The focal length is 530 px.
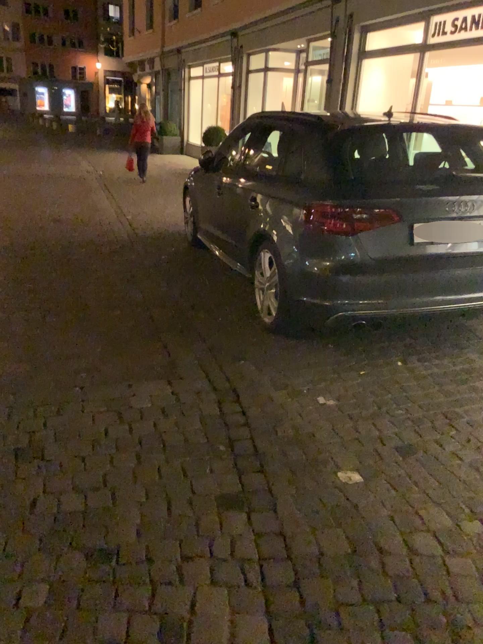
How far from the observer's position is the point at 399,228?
2.93 m

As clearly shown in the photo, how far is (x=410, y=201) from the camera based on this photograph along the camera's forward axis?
2895 mm

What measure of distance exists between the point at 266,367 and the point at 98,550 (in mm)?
1556

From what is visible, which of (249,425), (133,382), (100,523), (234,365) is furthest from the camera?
(234,365)

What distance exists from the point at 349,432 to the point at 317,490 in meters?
0.46

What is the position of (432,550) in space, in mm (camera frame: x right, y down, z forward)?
(646, 794, 1797)

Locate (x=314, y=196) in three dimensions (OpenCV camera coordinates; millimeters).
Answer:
(421, -677, 3045)

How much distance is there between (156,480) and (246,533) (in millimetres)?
437

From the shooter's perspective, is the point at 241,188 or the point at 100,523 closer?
the point at 100,523

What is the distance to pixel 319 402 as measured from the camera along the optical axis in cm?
272

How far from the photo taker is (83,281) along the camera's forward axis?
14.5 ft

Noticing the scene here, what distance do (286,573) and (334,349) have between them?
179 centimetres

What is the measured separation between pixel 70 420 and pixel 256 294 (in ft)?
5.71

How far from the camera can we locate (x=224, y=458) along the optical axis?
227cm

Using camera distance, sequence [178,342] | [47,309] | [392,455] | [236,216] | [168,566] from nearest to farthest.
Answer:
1. [168,566]
2. [392,455]
3. [178,342]
4. [47,309]
5. [236,216]

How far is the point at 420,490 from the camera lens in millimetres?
2092

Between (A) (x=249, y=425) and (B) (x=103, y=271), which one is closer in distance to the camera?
(A) (x=249, y=425)

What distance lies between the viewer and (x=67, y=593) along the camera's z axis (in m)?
1.57

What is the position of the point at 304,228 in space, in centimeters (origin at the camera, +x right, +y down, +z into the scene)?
(36, -49, 304)

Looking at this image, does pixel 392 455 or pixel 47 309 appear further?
pixel 47 309

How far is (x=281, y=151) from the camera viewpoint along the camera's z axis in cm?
359

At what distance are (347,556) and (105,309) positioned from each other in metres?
2.59

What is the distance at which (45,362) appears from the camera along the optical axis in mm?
2969
